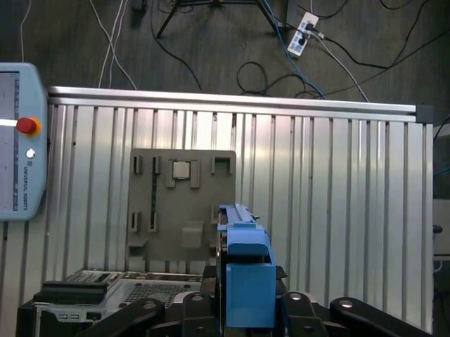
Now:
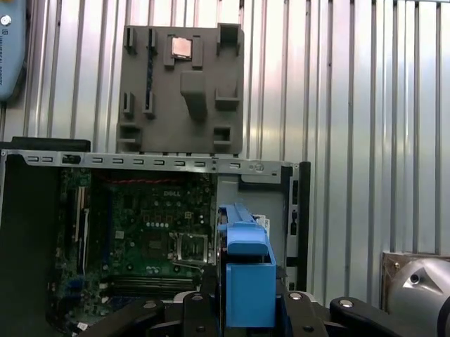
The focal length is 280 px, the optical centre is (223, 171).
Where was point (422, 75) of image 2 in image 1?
[391, 185]
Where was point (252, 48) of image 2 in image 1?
[243, 165]
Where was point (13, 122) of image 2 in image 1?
[35, 236]
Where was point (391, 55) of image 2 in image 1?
[365, 167]
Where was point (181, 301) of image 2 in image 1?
on the gripper
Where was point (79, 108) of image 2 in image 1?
[93, 221]
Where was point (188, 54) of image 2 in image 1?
[187, 175]
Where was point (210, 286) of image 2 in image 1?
on the gripper
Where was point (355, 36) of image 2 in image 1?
[333, 152]
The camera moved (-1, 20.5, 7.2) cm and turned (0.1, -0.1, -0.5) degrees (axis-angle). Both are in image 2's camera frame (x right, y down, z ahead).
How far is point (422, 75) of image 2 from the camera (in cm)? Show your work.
Same point in image 1: (391, 185)
Lens distortion: small
Without the rotation = (391, 185) rotated by (-0.1, 0.1, 0.5) degrees = (392, 187)
Shift in y = 187 - 75 = 112 px
Pixels from centre = 187 - 171 = 16 px
Depth = (focal length × move down - pixels from centre × move ahead) / shift = (280 × 20.5 - 16 × 7.2) / 112 = (5740 - 115.2) / 112 = 5624.8 / 112 = 50.2 cm
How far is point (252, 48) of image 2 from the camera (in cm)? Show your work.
Same point in image 1: (243, 165)
Lens distortion: small
Without the rotation = (243, 165) rotated by (-0.1, 0.1, 0.5) degrees = (244, 166)
Shift in y = 166 - 48 = 118 px
Pixels from centre = 166 - 171 = -5 px
Depth = (focal length × move down - pixels from centre × move ahead) / shift = (280 × 20.5 - (-5) × 7.2) / 118 = (5740 - (-36)) / 118 = 5776 / 118 = 48.9 cm
